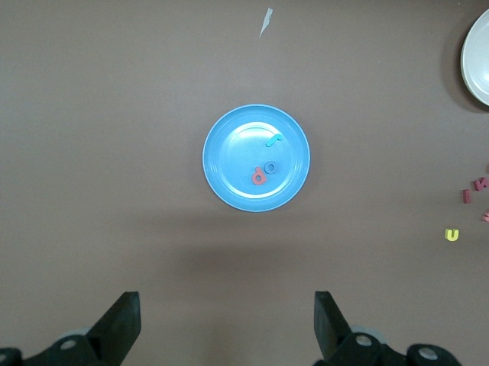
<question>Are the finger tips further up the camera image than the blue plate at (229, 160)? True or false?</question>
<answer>False.</answer>
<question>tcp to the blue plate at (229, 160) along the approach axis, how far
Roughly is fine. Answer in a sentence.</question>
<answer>In the gripper's forward direction, the gap from the tips to the blue plate at (229, 160) measures 40 cm.</answer>
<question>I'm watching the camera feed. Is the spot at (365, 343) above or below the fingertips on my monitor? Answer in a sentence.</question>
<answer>In the picture, the spot at (365, 343) is below the fingertips.</answer>
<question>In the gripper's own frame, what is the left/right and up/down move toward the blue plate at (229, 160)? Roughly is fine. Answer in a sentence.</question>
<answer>To center the blue plate at (229, 160) on the tool axis, the gripper moves 2 cm left and 8 cm up.</answer>
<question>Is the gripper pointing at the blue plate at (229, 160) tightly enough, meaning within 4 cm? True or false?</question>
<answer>False</answer>
